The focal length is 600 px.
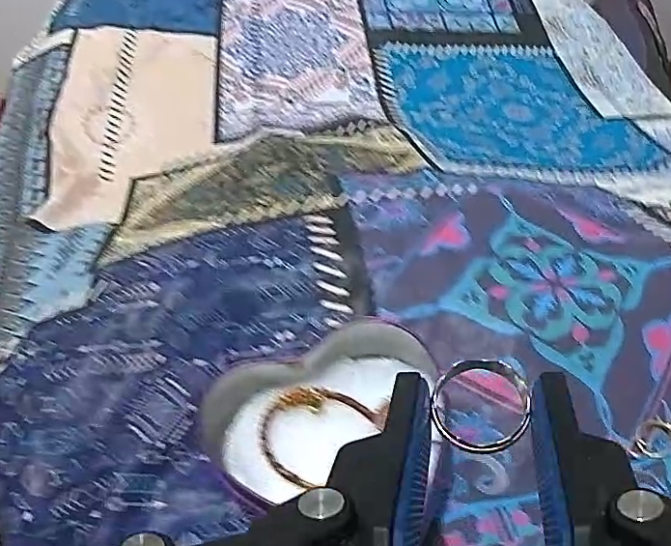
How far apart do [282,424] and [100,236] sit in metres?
0.233

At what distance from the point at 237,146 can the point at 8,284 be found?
0.236m

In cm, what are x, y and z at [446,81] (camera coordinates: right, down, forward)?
(11.4, -20.5, 60.4)

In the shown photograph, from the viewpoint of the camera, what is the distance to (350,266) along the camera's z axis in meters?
0.304

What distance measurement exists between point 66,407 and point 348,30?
1.731 feet

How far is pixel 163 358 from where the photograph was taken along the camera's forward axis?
0.916 ft

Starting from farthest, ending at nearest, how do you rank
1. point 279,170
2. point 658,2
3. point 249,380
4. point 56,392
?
1. point 658,2
2. point 279,170
3. point 56,392
4. point 249,380

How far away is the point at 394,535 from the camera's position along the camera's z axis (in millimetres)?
78

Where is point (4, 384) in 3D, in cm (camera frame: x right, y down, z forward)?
(-17.8, 5.8, 27.5)

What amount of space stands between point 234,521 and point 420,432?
153mm

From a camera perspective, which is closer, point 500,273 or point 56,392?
point 56,392

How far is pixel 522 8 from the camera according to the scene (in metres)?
0.684

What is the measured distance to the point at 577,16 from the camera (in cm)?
69.3

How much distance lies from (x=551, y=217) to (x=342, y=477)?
28.3 centimetres

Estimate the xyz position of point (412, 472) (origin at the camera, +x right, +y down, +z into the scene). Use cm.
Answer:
(1.1, 3.2, 9.2)

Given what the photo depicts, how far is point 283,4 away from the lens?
0.667m

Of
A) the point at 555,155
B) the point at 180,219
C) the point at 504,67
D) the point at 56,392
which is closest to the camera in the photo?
the point at 56,392

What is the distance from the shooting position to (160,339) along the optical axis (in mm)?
287

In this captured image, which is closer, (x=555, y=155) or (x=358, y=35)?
(x=555, y=155)

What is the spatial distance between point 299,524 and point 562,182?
1.304 feet

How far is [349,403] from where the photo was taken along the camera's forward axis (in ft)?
0.791

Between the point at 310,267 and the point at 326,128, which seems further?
the point at 326,128

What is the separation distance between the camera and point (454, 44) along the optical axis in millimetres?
637
